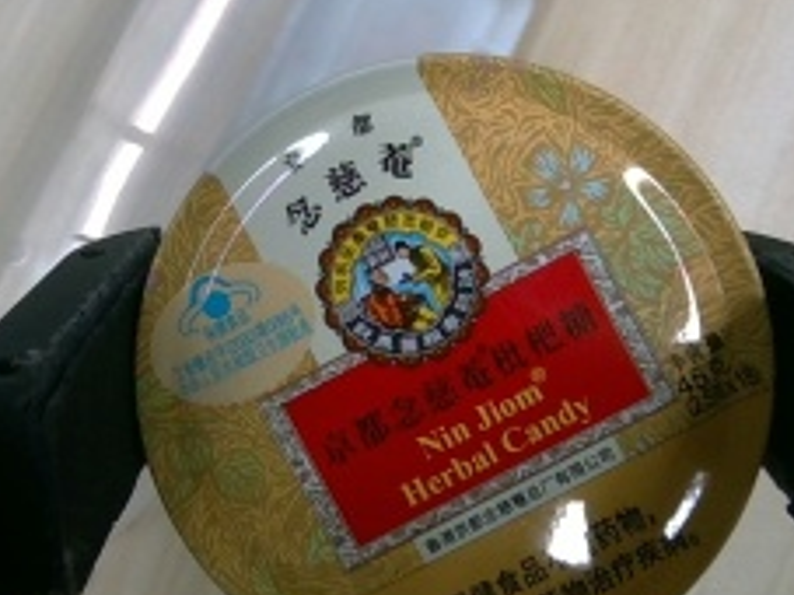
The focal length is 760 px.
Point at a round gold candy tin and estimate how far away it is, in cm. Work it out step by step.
Location: (456, 344)
Edge pixels: (141, 354), (767, 346)
Size in the image = sqrt((767 - 141)**2 + (354 - 346)**2) = 626 px
Real size ~ 6.7 cm
Distance from the camera = focal length * real size / size in the image = 760 * 6.7 / 626 = 8.1 cm
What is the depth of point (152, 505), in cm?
22.3
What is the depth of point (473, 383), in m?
0.078
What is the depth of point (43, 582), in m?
0.070
